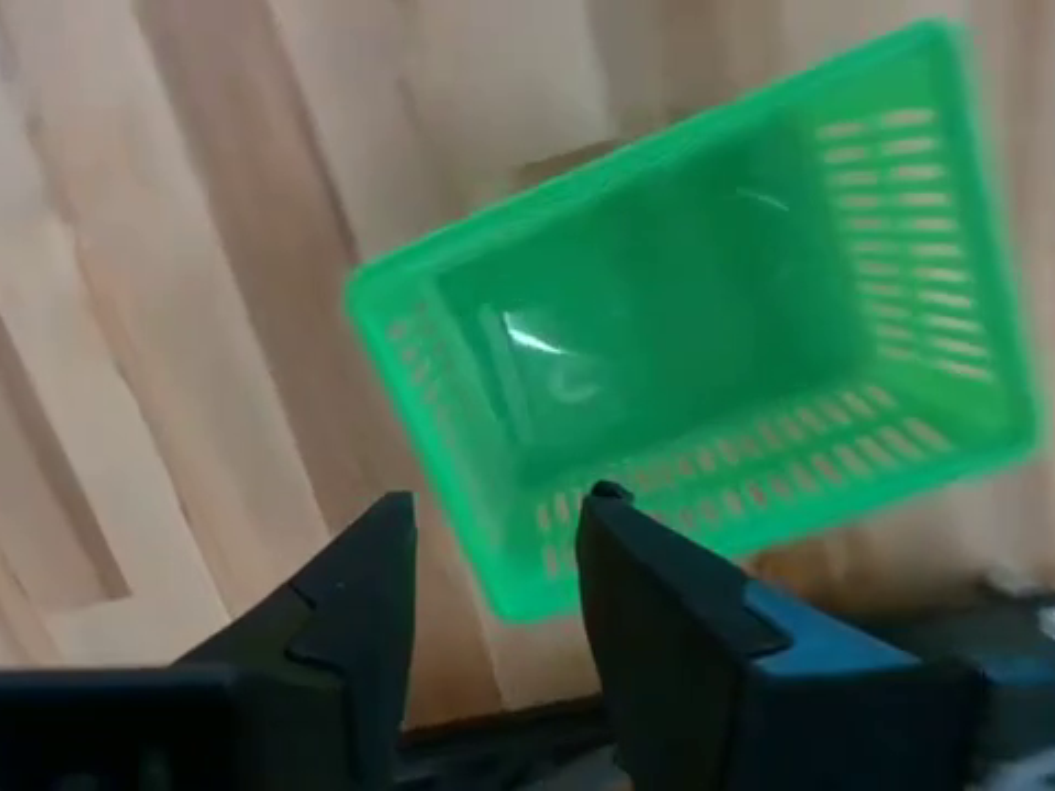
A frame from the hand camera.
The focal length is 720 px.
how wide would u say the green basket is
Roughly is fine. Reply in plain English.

The real width of the green basket is roughly 15 centimeters.

